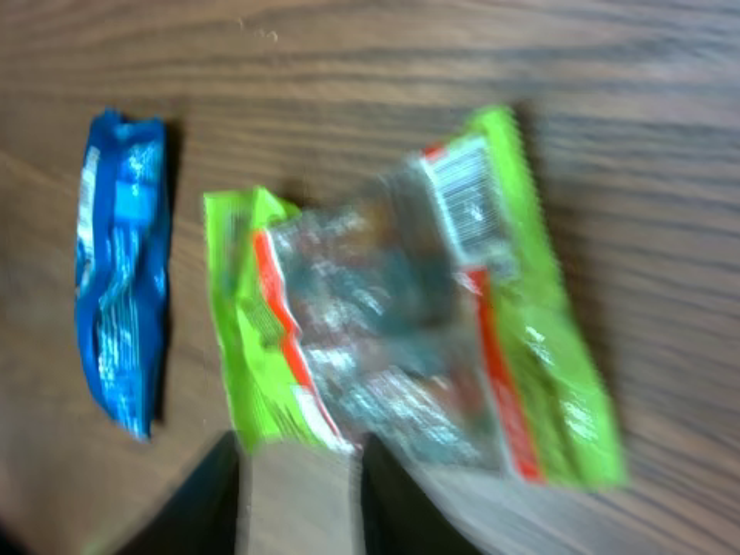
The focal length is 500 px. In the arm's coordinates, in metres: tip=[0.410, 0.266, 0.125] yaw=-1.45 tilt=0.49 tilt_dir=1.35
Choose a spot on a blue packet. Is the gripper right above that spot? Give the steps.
Blue packet: at (125, 221)
Where the gripper would land: (417, 314)
Gap right in the picture ~ -0.154 m
Gap up in the picture ~ 0.019 m
Picture right, in the arm's axes = (cos(yaw), sin(yaw)) = (cos(-1.45), sin(-1.45)) = (0.121, -0.993)
Picture up, in the arm's axes = (-sin(yaw), cos(yaw)) = (0.993, 0.121)
Move = gap right * picture right + gap up * picture up = -0.154 * (0.121, -0.993) + 0.019 * (0.993, 0.121) = (0.000, 0.155) m
Target = tip + move = (0.410, 0.266) + (0.000, 0.155) = (0.410, 0.421) m
Distance to move = sqrt(0.000**2 + 0.155**2) = 0.155 m
Lined up (within 0.02 m)? 0.155 >= 0.02, so no
